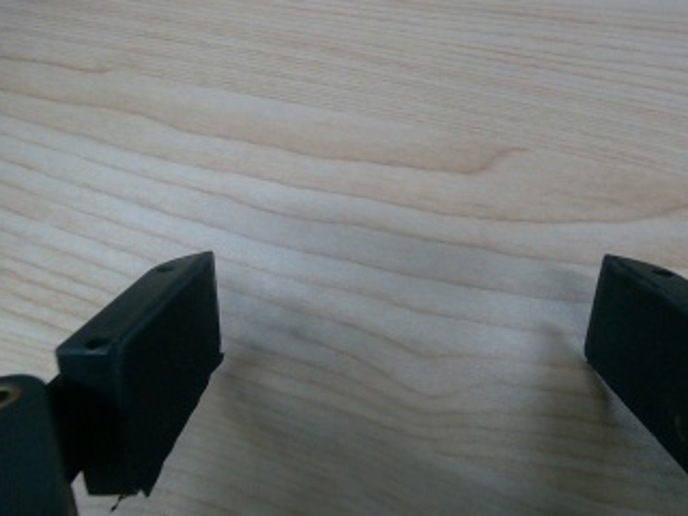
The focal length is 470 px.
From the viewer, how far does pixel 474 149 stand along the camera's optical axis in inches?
5.26

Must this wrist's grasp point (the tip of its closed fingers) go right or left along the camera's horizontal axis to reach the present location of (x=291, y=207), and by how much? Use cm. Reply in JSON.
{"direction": "left", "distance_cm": 2.6}

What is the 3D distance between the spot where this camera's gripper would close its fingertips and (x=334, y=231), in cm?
2.2

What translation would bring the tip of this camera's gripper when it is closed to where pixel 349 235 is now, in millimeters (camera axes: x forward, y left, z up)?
(10, 10, 12)

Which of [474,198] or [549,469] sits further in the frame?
[474,198]

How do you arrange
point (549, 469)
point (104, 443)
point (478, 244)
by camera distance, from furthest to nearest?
point (478, 244) → point (549, 469) → point (104, 443)

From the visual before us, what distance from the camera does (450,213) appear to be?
0.404 feet

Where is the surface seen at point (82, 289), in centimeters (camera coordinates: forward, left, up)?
(11.8, 6.5, -0.8)

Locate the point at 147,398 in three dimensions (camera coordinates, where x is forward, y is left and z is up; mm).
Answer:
(66, 28, -20)

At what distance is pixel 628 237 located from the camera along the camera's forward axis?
4.61 inches

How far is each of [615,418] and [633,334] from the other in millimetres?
30

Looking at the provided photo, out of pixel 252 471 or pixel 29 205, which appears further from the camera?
pixel 29 205

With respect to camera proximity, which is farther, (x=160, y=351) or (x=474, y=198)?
(x=474, y=198)

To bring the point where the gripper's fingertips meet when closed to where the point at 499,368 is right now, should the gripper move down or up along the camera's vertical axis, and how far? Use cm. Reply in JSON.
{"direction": "down", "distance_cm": 1.8}

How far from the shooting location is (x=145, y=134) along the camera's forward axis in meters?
0.143

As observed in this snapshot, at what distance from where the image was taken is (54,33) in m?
0.170

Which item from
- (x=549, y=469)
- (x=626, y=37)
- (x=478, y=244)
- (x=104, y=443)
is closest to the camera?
(x=104, y=443)

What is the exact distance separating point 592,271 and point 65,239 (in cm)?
13.6

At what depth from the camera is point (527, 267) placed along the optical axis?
4.50 inches

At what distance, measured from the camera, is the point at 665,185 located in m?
0.124

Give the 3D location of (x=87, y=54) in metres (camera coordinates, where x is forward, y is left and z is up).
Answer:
(0.163, 0.089, 0.070)

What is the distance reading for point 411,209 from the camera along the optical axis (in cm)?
12.5

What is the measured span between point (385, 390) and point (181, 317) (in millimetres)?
48

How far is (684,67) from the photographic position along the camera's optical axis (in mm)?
145

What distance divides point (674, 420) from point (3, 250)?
0.505 ft

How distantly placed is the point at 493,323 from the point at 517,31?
0.108m

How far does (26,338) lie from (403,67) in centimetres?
13.1
